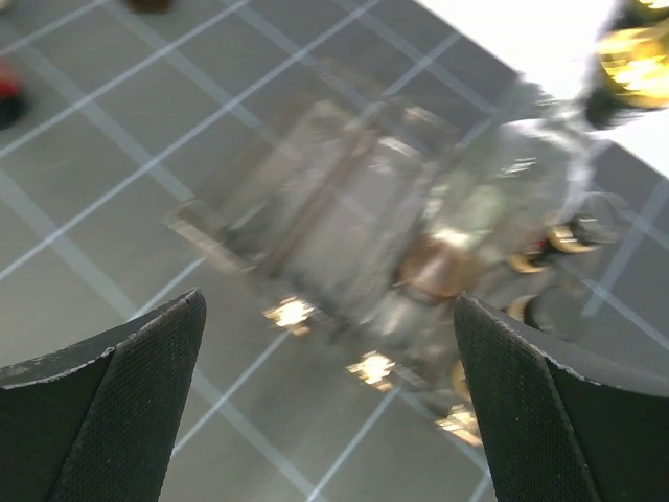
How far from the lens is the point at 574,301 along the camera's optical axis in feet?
0.948

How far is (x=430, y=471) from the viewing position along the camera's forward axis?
33.7cm

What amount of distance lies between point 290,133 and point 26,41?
301 mm

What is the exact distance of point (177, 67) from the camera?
1.475 ft

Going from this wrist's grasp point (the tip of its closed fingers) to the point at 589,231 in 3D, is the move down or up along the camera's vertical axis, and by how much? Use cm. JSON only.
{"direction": "up", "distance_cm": 3.3}

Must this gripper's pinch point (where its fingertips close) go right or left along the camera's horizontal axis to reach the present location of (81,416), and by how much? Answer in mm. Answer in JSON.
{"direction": "left", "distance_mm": 46}

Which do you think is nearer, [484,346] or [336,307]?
[484,346]

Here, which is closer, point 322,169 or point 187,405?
point 187,405

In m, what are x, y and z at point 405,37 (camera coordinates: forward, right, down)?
(0.511, 0.087, -0.268)

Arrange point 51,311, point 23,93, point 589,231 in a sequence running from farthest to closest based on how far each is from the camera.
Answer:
point 23,93, point 51,311, point 589,231

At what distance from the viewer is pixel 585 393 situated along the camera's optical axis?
0.235 feet

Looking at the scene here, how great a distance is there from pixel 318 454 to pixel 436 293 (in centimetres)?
17.7

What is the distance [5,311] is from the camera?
339mm

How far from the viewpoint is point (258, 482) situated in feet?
1.044

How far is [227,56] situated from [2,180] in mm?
258

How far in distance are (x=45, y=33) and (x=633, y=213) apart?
68.3 cm

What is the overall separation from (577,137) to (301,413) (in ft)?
0.929

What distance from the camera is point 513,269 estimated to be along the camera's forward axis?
412 mm

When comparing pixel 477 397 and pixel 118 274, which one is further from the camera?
pixel 118 274

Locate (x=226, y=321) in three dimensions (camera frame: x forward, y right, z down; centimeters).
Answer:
(35.9, -9.6, 6.2)

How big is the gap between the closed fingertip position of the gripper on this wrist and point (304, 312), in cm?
18.4

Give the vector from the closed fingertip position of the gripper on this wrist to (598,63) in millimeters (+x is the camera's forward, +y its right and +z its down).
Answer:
(15, 109, -94)

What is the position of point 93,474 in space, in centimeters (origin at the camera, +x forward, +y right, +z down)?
(8.2, -4.9, 4.5)

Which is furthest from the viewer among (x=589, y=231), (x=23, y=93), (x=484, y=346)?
(x=23, y=93)

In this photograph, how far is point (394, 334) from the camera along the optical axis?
37.5 cm

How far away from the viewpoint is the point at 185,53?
45.8cm

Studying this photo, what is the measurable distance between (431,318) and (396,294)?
0.039 m
